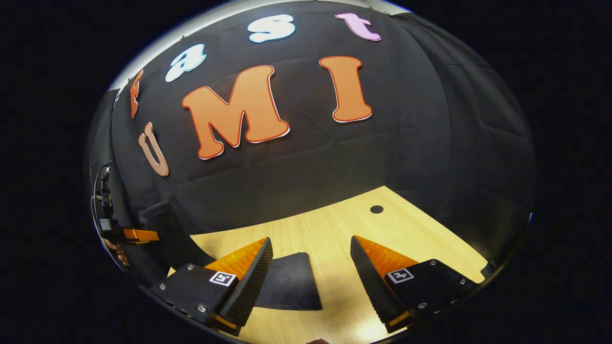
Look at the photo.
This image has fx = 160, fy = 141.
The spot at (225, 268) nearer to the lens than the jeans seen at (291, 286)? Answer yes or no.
yes
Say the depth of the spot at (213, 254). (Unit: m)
Depth: 0.472 m.
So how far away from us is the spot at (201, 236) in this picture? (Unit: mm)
That's 607 mm.
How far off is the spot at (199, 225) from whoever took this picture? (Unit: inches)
I'd say 25.0 in.
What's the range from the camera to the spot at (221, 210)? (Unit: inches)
I'd estimate 24.1 in.
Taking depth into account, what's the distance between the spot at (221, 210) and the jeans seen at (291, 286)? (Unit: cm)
Straight line: 49.3 cm.
